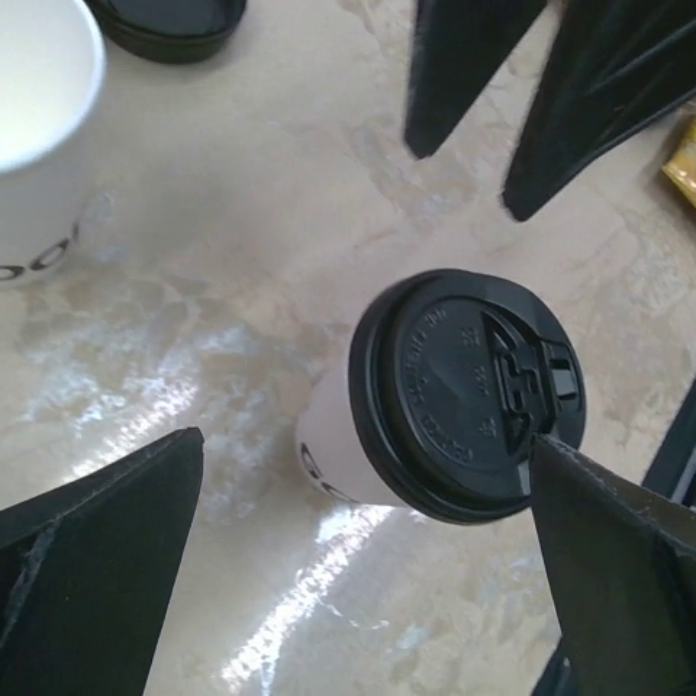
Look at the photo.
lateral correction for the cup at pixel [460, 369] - 3.0 centimetres right
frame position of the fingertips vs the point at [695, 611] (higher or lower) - higher
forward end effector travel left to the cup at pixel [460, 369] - 3.9 centimetres
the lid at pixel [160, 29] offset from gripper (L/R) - 11.5 centimetres left
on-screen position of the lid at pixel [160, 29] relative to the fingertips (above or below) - above
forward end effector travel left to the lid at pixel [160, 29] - 25.0 centimetres
